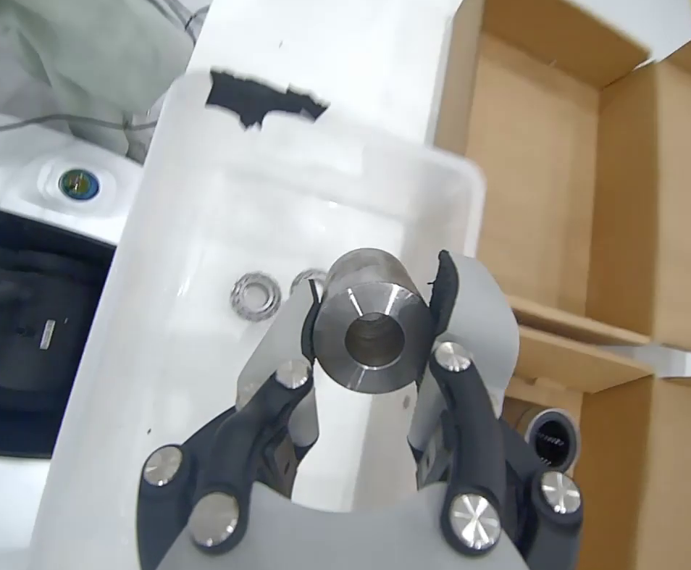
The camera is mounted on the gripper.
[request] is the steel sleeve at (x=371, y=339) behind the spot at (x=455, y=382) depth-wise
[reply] yes
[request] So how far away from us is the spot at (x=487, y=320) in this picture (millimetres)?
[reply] 95 millimetres
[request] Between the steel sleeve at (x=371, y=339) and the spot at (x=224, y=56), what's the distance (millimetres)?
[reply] 311 millimetres
